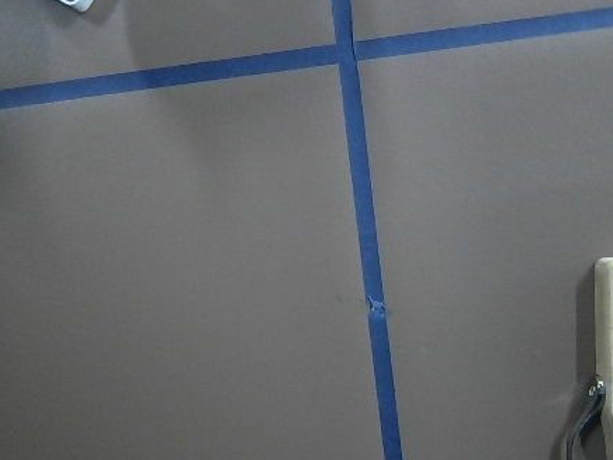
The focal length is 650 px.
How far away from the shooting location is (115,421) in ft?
1.198

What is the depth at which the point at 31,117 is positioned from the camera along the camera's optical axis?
1.169 ft

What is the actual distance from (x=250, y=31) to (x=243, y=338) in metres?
0.164

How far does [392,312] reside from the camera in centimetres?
35.3

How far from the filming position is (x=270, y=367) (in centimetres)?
35.9

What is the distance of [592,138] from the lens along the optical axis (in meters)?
0.342

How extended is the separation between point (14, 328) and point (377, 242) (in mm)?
207

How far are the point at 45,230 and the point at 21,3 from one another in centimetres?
12.0

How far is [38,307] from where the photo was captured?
0.363 meters

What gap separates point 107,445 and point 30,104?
0.193 metres

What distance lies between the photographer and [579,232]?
1.135 ft

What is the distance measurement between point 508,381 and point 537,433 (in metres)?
0.034

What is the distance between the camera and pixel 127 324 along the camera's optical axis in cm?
36.1

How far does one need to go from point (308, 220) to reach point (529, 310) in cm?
12.8

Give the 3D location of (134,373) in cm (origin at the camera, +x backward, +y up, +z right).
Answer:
(-36.3, -8.0, -9.6)

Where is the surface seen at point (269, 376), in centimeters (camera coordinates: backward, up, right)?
(-35.9, -8.1, -2.1)

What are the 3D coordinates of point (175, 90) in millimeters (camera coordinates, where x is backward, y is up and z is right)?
(-352, 74, -70)

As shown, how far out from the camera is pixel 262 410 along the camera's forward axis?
36.1 cm
